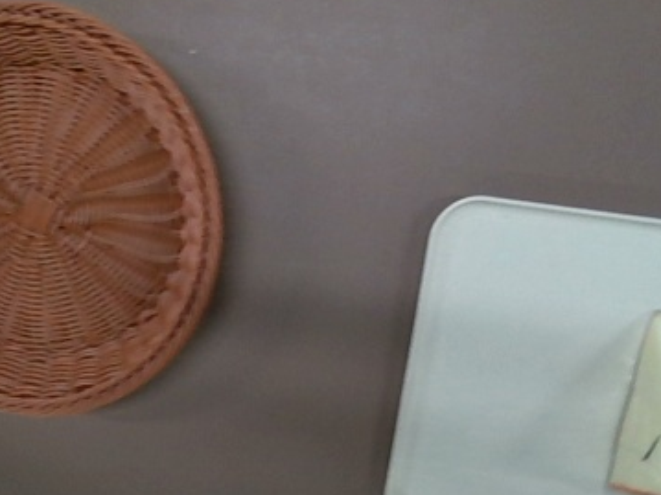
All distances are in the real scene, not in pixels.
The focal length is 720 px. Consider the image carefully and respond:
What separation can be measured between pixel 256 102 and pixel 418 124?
0.384 feet

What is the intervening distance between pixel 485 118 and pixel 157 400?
0.327m

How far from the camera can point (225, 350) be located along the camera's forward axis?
549 millimetres

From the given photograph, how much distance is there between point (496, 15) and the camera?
51.5cm

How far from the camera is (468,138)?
0.525 m

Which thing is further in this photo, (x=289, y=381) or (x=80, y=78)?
(x=289, y=381)

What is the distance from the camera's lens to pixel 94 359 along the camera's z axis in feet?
1.728

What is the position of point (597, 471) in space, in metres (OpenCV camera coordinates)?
(0.202, 0.172, 0.552)

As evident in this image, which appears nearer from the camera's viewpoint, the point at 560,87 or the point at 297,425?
the point at 560,87

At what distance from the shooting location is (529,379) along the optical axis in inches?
21.41

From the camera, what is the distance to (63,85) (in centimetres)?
51.3

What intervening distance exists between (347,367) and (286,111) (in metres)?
0.197

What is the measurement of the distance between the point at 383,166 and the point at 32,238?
27.0 centimetres

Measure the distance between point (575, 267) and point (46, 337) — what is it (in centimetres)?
40.1

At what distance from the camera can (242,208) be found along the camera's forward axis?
534mm

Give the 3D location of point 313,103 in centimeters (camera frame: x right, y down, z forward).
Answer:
(-1.3, -10.2, 52.5)

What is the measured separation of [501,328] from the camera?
0.540 m

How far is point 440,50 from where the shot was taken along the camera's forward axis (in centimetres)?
51.8

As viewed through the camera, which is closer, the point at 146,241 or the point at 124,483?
the point at 146,241

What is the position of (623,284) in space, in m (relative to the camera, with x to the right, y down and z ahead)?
(0.208, 0.028, 0.533)

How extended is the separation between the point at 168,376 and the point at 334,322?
13.9 centimetres
